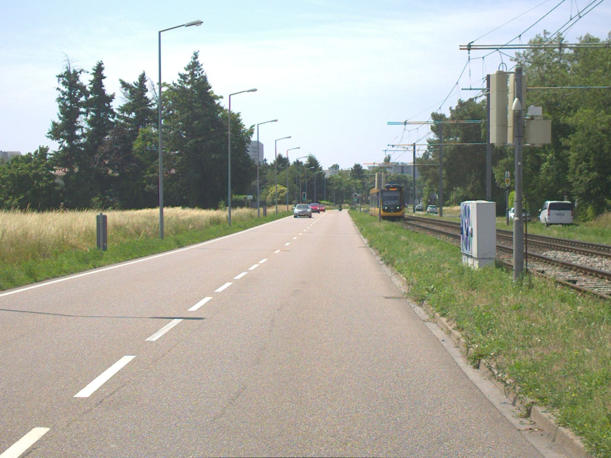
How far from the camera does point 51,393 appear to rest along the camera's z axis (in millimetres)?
10729

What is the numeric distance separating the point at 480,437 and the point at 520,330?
4.86 metres

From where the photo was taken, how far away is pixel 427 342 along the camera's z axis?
15.2 m

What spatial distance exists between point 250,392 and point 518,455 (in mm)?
3141

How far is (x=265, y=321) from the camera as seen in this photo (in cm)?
1760

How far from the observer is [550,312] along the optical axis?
1515cm

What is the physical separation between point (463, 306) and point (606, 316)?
3.88 meters

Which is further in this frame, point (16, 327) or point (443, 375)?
point (16, 327)

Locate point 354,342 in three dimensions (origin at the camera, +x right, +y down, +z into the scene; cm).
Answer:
(57, 130, 1514)

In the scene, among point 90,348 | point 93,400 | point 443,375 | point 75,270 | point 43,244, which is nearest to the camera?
point 93,400

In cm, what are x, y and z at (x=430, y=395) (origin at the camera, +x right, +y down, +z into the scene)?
(105, 138, 1098)

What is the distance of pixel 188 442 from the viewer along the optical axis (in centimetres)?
860

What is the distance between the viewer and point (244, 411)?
32.6ft

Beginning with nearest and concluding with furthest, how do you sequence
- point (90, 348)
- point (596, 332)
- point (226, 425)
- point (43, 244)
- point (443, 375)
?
point (226, 425)
point (443, 375)
point (596, 332)
point (90, 348)
point (43, 244)

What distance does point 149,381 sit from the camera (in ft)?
37.8

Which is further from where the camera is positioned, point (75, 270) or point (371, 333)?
point (75, 270)

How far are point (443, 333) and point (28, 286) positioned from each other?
423 inches

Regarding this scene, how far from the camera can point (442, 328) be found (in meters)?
16.9

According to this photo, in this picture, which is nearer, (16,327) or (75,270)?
(16,327)

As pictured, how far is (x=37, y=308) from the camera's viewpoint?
19.4m

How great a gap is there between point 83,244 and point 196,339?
23.9 metres

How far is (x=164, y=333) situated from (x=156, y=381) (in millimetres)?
4229

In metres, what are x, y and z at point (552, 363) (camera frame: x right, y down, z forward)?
(2.14, 1.15, 11.37)
